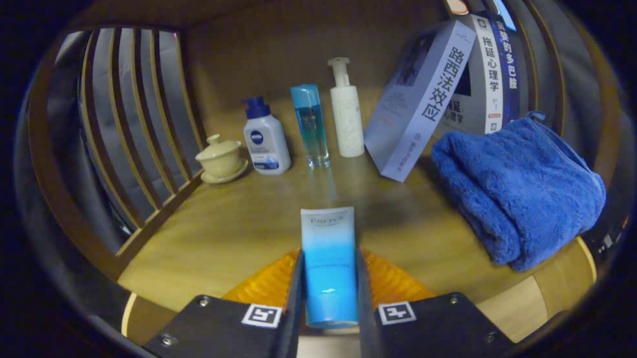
How far is it from the spot at pixel column 297, row 213 over to the wooden countertop seen at column 235, row 227?
0.072 m

Roughly how much farther back than the folded blue towel seen at column 514, row 186 is the dark blue cap seen at column 258, row 109?
0.172 m

which is deeper the wooden countertop seen at column 235, row 227 or the saucer seen at column 226, row 176
The saucer

quick check: the white pump bottle seen at column 345, row 111 or the spot at pixel column 243, row 241 closer to cam?
The spot at pixel column 243, row 241

Are the camera and the spot at pixel column 199, row 82 separated by more than 0.72 m? (yes/no)
No

Estimate the camera's range to the spot at pixel column 233, row 153.
0.310 m

how far the saucer seen at column 226, row 176 from the spot at pixel column 199, row 82
0.224 m

How far apart, point to point, are the white pump bottle seen at column 345, row 111 and the dark blue cap seen at column 258, row 109?
0.129 m

